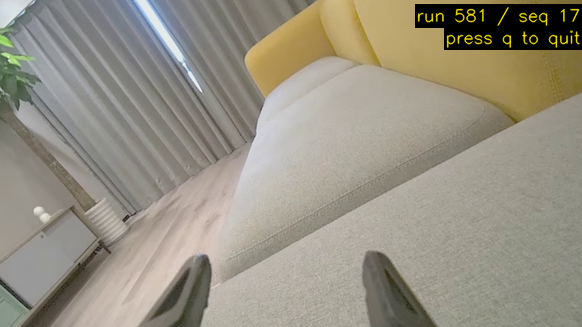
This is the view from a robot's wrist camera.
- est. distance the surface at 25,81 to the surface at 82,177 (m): 1.07
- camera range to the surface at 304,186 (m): 0.66
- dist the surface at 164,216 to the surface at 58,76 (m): 1.78
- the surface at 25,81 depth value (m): 2.90
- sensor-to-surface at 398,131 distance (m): 0.65
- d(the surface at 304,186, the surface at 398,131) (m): 0.18
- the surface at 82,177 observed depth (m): 3.67
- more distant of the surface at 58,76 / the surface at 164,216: surface at 58,76
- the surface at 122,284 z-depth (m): 2.04
